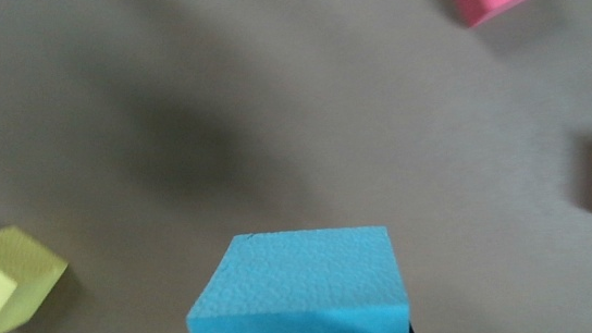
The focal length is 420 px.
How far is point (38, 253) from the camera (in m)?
0.370
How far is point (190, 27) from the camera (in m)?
0.348
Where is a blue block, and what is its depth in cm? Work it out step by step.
Location: (298, 321)
Edges: (188, 327), (408, 327)
Apparent size = 408 − 188 = 220 px
Real size ≈ 5.8 cm
Distance from the camera = focal length × real size / apparent size = 420 × 5.8 / 220 = 11.1 cm
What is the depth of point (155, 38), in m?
0.351
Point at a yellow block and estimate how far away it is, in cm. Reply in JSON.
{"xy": [25, 269], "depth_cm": 34.1}
